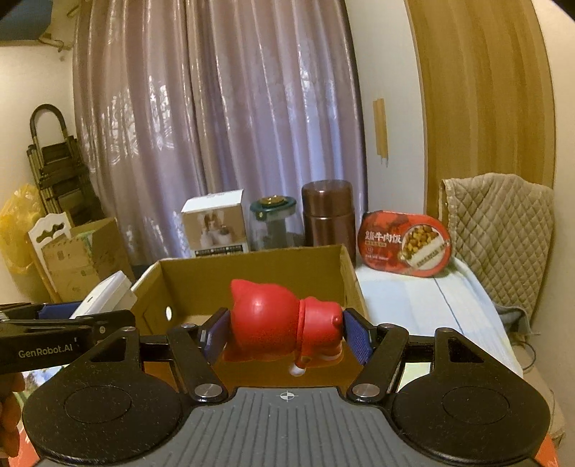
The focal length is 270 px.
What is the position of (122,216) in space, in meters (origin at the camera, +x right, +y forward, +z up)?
(-1.147, 1.603, 0.221)

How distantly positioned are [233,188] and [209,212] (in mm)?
973

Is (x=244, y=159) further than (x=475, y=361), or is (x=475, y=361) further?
(x=244, y=159)

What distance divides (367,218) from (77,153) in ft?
6.64

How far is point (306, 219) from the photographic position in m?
0.57

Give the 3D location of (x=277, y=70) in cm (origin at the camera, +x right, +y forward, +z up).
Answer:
(-5.5, 117.2, 92.6)

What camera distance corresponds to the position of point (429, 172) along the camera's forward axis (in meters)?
0.56

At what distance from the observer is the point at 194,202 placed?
0.57 metres

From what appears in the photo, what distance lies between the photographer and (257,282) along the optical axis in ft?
1.51

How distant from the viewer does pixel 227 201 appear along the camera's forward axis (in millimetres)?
552

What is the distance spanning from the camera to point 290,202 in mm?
566

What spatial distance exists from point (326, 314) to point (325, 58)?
1448mm

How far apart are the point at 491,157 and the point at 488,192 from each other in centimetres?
10.1

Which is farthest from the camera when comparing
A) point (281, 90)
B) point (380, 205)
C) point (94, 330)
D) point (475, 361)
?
point (281, 90)

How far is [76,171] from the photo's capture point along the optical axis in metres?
1.43

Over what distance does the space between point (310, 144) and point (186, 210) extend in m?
0.95

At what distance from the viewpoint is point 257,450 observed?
39 mm

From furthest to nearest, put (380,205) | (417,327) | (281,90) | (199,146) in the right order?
(199,146) → (281,90) → (380,205) → (417,327)

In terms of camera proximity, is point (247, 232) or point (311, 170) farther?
point (311, 170)

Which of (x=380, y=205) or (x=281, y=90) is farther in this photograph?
(x=281, y=90)

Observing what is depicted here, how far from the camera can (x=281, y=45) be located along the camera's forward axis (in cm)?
110.3

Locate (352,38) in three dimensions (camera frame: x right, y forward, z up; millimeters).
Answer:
(326, 1027, 1067)

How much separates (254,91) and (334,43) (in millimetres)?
503
